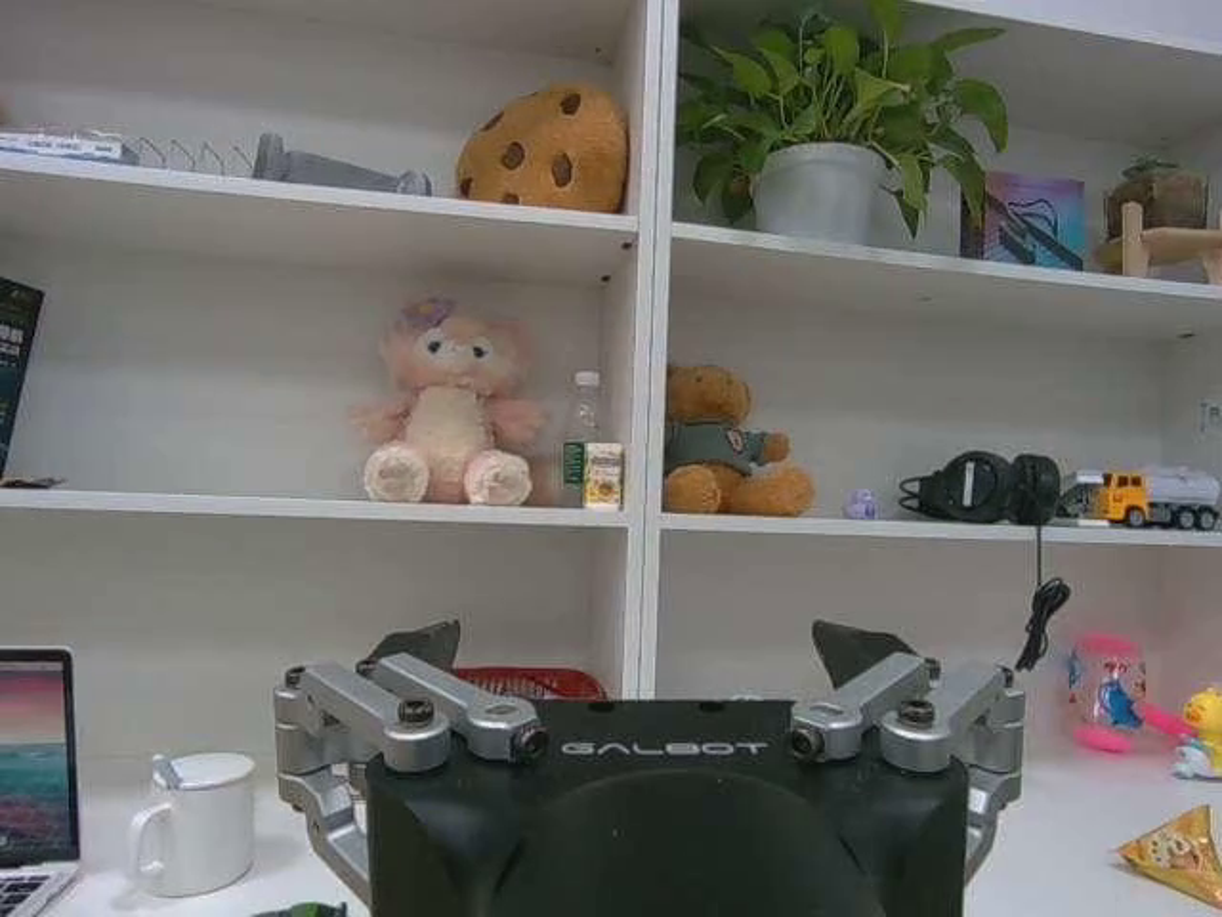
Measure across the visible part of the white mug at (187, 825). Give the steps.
Real size: about 10.5 cm
Endpoints: (130, 825), (254, 825)
Size in the image = 254 - 130 = 124 px
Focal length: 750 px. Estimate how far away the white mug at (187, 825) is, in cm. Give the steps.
Distance from the camera = focal length * real size / size in the image = 750 * 10.5 / 124 = 63.5 cm
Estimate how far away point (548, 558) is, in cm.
107.8
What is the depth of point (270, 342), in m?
1.018
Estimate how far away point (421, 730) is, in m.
0.120
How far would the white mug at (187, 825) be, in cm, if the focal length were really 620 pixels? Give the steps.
Distance from the camera = focal length * real size / size in the image = 620 * 10.5 / 124 = 52.5 cm
